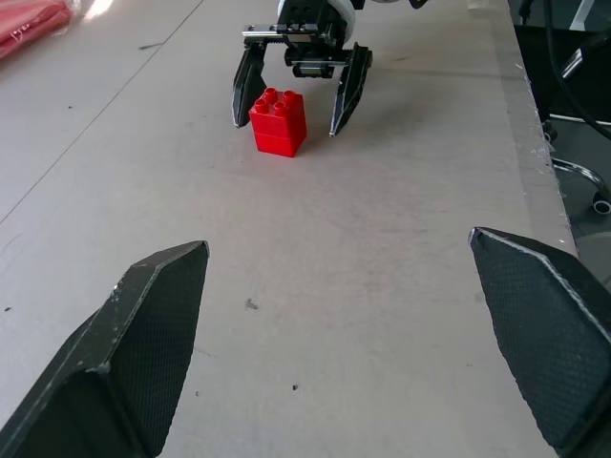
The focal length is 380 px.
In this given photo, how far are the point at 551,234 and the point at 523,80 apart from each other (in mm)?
169

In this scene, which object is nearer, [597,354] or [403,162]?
[597,354]

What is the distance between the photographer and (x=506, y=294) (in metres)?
0.084

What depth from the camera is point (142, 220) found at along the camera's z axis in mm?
265

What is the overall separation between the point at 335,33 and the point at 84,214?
23.3 cm

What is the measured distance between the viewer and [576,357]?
6.3cm

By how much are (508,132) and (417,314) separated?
0.173 metres

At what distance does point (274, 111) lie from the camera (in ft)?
0.900

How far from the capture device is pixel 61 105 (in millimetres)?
375

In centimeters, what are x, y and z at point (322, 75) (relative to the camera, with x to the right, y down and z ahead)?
(1.4, -12.4, 29.9)

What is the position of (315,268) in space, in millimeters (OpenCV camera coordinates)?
(6, 22, 223)

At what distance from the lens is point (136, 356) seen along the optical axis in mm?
64

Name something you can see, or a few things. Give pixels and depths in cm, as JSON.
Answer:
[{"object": "red cube", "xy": [277, 122], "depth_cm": 27.6}]

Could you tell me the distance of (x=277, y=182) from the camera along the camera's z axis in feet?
0.900

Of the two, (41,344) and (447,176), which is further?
(447,176)

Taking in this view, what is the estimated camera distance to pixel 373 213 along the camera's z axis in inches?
9.68

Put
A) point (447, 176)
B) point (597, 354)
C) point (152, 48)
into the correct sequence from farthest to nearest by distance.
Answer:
point (152, 48) → point (447, 176) → point (597, 354)

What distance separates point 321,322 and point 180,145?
202 millimetres
